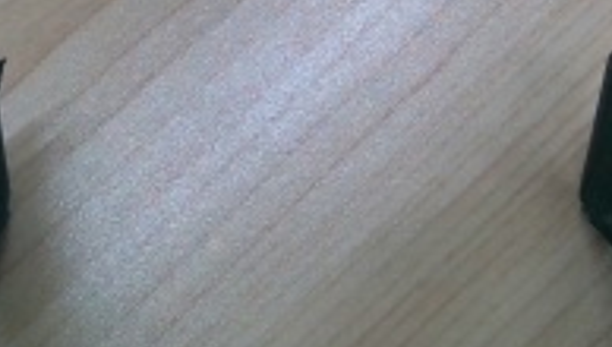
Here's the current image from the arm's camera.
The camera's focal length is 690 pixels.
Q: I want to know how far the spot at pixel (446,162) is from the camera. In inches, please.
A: 4.2
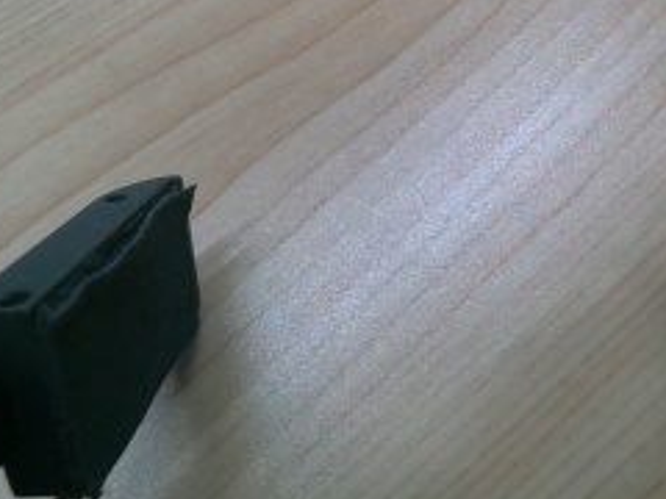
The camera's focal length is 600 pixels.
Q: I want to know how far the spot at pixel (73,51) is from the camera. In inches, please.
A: 5.0
